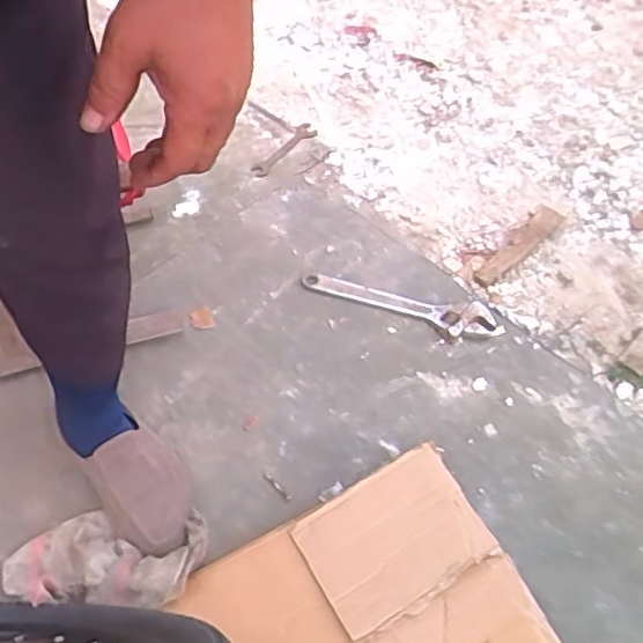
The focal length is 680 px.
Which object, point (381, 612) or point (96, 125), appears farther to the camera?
point (381, 612)

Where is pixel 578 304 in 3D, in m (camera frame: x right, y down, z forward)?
(0.387, -0.025, 1.019)

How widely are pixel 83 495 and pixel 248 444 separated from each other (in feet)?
0.67

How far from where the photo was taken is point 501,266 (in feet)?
3.40

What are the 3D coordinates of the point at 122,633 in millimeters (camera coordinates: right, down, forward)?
(-181, 282, 613)

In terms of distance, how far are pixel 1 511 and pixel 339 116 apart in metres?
0.84

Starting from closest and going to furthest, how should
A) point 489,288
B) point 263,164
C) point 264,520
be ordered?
point 264,520
point 489,288
point 263,164

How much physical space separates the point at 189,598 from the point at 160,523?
0.290ft

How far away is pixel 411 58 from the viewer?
4.411 ft

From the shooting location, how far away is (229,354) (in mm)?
936

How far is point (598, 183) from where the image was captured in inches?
45.00

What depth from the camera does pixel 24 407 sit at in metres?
0.88

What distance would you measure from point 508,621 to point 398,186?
0.70m

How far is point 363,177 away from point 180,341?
0.43 metres

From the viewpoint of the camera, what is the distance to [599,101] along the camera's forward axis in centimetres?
128.6

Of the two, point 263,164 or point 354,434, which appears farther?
point 263,164

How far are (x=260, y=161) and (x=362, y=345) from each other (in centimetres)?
40.2

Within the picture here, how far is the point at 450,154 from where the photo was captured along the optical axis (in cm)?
118.0

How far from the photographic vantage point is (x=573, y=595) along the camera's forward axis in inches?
30.01

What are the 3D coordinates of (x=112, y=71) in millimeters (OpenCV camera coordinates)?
(-118, -141, 381)

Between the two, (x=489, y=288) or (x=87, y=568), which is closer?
(x=87, y=568)

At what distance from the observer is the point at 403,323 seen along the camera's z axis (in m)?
0.97

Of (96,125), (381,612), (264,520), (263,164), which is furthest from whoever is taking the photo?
(263,164)
